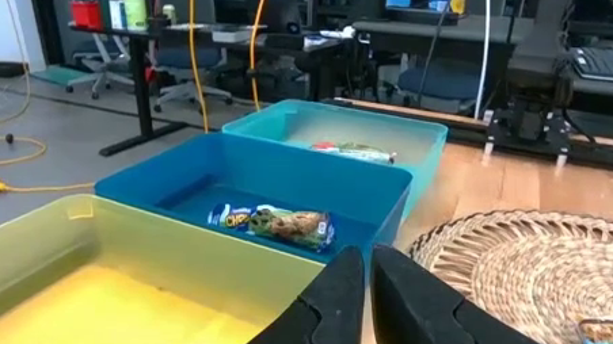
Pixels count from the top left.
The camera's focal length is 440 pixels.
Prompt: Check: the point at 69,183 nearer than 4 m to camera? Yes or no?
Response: yes

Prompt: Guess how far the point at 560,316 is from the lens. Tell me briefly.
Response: Approximately 0.345 m.

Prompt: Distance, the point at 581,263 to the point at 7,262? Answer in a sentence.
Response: My estimate is 0.500 m.

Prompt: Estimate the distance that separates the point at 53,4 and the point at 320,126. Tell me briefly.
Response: About 5.180 m.

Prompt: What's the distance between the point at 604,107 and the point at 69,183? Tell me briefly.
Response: Close to 2.514 m.

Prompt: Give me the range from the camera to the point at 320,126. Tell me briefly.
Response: 0.690 m.

